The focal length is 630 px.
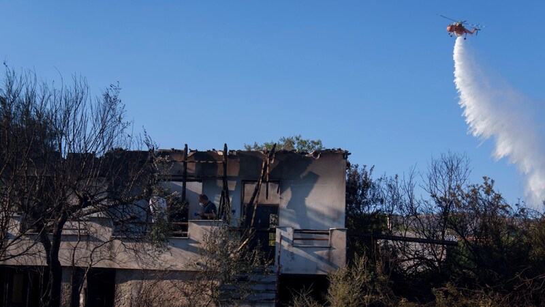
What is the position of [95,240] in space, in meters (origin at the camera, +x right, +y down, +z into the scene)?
(-5.58, 2.74, 19.88)

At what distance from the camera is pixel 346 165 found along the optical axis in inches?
911

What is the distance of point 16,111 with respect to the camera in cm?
1670

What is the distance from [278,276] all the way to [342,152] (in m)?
5.50

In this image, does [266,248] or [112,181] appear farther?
[266,248]

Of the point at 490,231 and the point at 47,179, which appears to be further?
the point at 490,231

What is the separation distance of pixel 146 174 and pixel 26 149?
3.98 m

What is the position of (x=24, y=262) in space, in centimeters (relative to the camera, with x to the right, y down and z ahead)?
(-800, 351, 2034)

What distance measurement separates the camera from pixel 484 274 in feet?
66.5

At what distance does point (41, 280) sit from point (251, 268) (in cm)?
605

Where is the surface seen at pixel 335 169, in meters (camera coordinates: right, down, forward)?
(2.29, 0.58, 22.94)

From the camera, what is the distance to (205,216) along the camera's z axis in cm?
2033

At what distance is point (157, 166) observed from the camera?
19.0 m

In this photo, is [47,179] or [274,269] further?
[274,269]

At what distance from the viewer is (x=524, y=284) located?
1905 centimetres

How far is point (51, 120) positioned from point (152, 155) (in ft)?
11.0

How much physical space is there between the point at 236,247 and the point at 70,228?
16.5ft

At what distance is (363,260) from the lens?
19.4 m

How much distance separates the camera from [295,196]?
75.8 feet

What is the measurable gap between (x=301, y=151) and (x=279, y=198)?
1.91 meters

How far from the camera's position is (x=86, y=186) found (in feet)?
56.2
